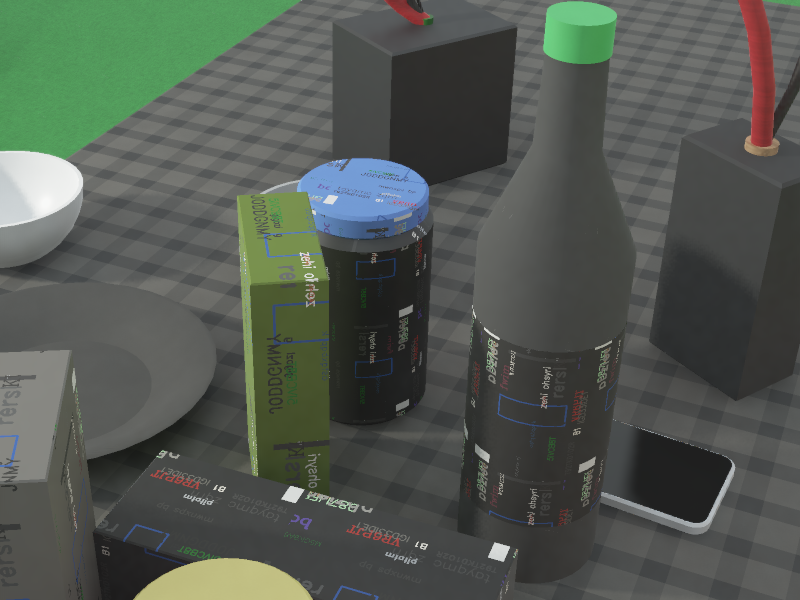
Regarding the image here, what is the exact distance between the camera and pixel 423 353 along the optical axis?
781 millimetres

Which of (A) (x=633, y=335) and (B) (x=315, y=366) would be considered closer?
(B) (x=315, y=366)

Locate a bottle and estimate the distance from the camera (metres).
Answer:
[549,319], 0.586 metres

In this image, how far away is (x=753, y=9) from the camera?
2.295 ft

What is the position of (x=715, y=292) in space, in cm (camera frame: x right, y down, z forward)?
(19.9, -0.5, 80.1)

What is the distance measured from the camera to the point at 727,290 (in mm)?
792

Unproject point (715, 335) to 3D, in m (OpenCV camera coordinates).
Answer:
(0.202, 0.023, 0.812)

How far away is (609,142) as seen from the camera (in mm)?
1138

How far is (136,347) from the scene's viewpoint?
2.753ft

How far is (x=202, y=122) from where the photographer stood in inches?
45.26

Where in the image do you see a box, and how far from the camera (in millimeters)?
(285, 339), 622 millimeters

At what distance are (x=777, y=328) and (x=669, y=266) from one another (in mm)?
79

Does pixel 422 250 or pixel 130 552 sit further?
pixel 422 250

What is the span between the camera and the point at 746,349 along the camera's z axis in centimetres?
79.3

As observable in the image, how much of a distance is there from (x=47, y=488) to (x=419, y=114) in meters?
0.58

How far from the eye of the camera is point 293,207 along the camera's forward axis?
0.67m

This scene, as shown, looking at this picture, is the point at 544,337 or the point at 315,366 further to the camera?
the point at 315,366

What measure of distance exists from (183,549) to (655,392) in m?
0.35

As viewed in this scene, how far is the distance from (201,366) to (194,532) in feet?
0.67
